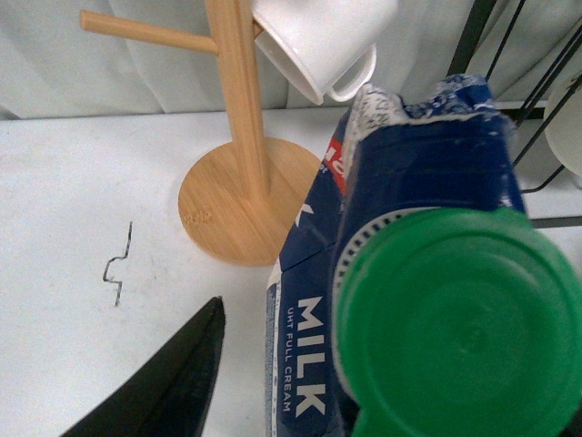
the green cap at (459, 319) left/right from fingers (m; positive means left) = -0.013
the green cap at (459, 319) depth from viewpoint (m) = 0.048
